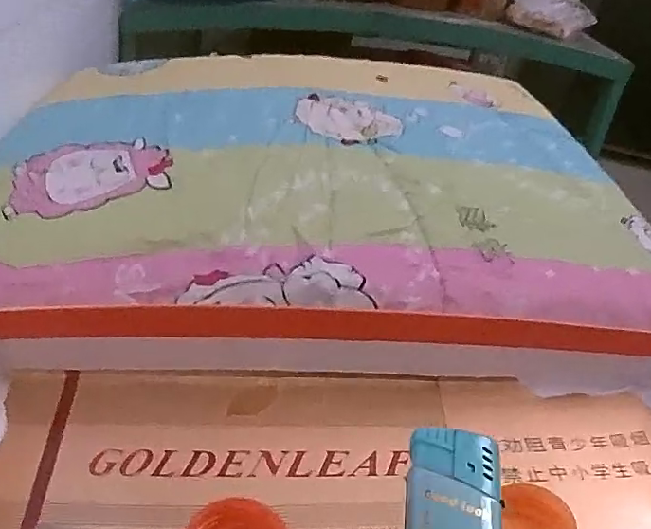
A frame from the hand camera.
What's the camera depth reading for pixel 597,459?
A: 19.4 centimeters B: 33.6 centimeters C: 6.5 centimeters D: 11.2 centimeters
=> A
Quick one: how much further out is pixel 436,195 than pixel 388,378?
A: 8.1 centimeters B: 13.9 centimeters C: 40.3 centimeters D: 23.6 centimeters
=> B
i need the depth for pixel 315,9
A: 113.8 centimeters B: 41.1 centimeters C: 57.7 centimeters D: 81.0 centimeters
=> D
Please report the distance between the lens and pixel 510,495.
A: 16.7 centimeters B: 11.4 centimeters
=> A
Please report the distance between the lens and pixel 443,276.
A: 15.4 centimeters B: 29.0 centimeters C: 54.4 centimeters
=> B
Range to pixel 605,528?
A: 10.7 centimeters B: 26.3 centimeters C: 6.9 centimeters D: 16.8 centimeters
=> D
